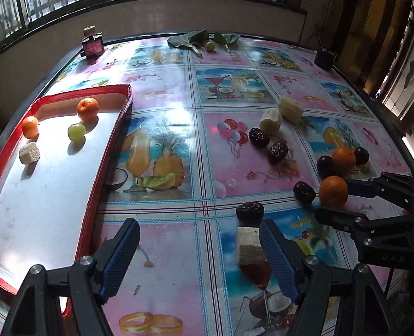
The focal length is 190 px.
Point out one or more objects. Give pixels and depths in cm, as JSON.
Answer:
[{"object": "red tray", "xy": [105, 158], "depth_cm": 17.8}, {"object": "white cut chunk", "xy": [246, 246], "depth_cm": 13.8}, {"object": "green grape", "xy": [76, 131], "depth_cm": 20.8}]

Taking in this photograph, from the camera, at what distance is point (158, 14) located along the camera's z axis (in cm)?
88.1

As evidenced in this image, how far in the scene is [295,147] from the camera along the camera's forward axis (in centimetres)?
24.2

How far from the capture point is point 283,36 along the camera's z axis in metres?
1.096

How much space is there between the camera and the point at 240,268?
15.3 centimetres

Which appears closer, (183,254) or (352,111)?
(183,254)

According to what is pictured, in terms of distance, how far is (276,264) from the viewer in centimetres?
8.5

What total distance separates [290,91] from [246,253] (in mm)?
310

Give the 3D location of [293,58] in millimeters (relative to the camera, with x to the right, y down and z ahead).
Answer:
(241, -301, 439)

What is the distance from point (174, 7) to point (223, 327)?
4.388ft

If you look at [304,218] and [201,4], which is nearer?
[304,218]

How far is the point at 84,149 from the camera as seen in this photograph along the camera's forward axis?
21.4 centimetres

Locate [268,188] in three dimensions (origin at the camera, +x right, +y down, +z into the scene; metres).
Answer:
(0.066, 0.023, 0.202)

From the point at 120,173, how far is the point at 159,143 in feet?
0.194

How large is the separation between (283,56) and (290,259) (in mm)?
530

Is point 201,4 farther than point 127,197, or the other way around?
point 201,4

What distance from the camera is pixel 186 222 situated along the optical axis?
0.176 m

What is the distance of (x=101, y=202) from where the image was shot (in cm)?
17.8
